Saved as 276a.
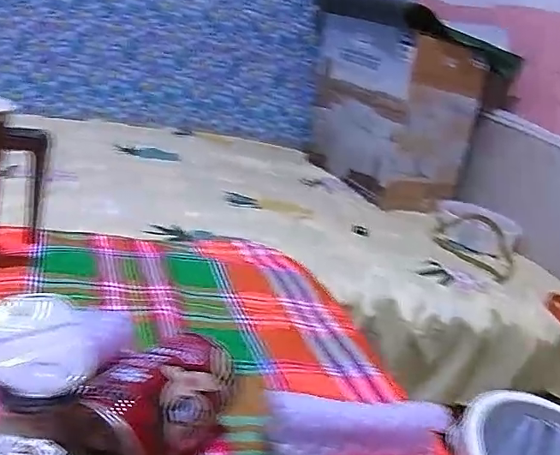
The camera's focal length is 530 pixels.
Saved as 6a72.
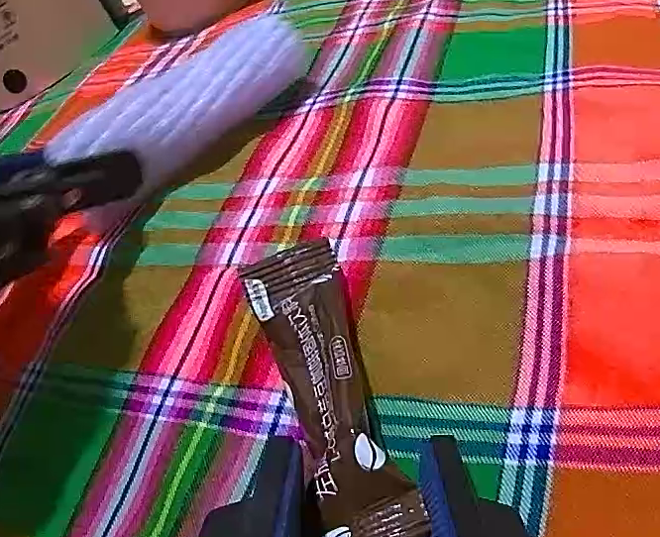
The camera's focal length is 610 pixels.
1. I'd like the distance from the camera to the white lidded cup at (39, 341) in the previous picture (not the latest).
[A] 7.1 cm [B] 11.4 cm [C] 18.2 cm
[C] 18.2 cm
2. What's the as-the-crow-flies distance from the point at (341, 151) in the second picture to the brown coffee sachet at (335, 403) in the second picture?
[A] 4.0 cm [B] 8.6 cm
[B] 8.6 cm
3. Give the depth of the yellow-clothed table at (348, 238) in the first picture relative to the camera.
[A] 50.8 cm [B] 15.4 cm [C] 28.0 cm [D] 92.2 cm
[D] 92.2 cm
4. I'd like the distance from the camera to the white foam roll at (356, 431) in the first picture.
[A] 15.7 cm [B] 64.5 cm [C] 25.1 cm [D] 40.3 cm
[C] 25.1 cm
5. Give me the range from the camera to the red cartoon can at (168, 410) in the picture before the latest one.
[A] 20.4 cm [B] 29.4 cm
[A] 20.4 cm
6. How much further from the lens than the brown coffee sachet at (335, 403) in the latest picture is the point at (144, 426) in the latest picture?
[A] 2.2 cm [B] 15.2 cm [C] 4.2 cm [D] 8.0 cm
[A] 2.2 cm
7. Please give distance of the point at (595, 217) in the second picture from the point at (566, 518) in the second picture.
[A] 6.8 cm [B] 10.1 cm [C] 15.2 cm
[A] 6.8 cm
